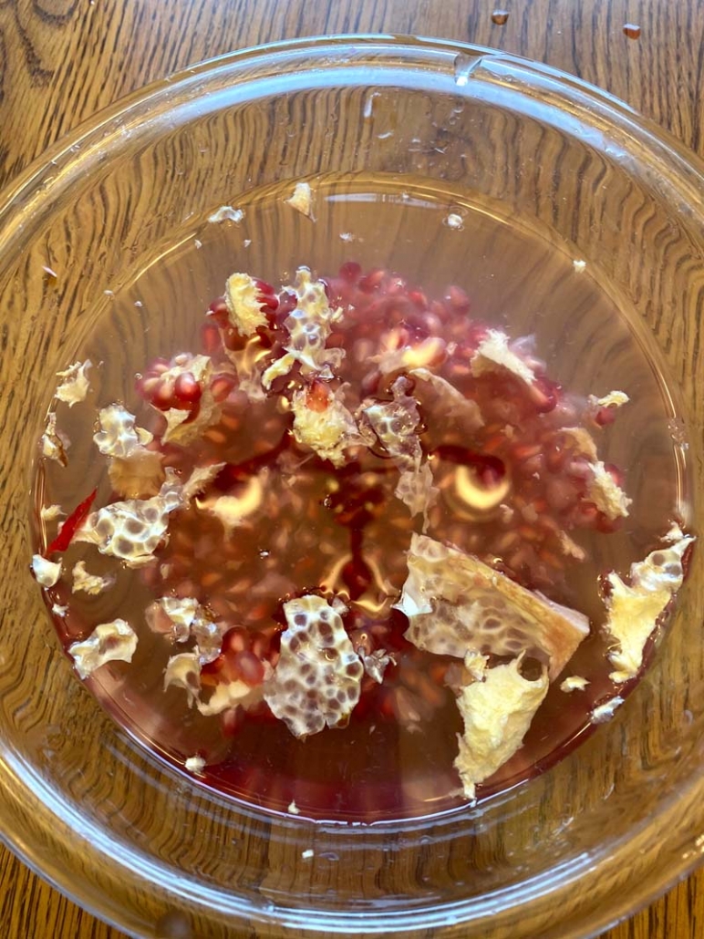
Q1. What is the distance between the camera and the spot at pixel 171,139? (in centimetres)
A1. Maybe 42 cm.

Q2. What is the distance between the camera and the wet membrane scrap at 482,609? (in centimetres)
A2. Maybe 39 cm.

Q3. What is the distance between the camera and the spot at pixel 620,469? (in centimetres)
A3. Maybe 41 cm.

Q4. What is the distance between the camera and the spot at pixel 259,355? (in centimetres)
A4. Maybe 41 cm.

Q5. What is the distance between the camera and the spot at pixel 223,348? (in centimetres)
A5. Maybe 41 cm.

